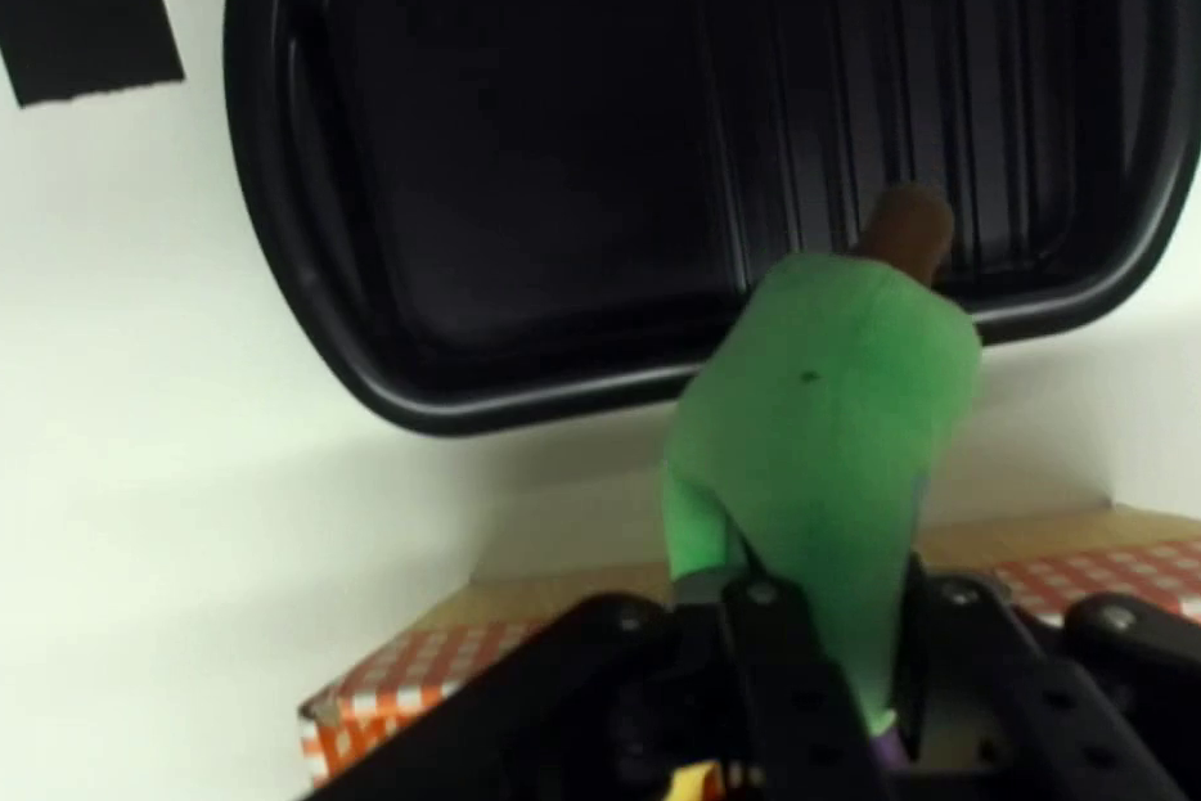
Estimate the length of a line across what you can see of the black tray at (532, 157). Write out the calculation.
True size ≈ 25.7 cm
Edge pixels: (246, 201), (1184, 201)
Apparent size = 1184 - 246 = 938 px
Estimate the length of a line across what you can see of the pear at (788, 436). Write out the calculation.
True size ≈ 4.7 cm
Edge pixels: (675, 409), (931, 472)
Apparent size = √((931 - 675)² + (472 - 409)²) = 264 px
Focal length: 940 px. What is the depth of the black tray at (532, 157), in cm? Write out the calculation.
Distance from the camera = focal length × true size / apparent size = 940 × 25.7 / 938 = 25.8 cm
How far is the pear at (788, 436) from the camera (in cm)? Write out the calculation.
Distance from the camera = focal length × true size / apparent size = 940 × 4.7 / 264 = 16.7 cm
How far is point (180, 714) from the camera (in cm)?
34.6
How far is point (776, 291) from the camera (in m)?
0.176
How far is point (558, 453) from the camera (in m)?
0.315
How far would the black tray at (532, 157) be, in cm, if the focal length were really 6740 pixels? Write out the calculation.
Distance from the camera = focal length × true size / apparent size = 6740 × 25.7 / 938 = 184.7 cm
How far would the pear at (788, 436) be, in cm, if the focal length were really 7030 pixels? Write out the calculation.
Distance from the camera = focal length × true size / apparent size = 7030 × 4.7 / 264 = 125.2 cm
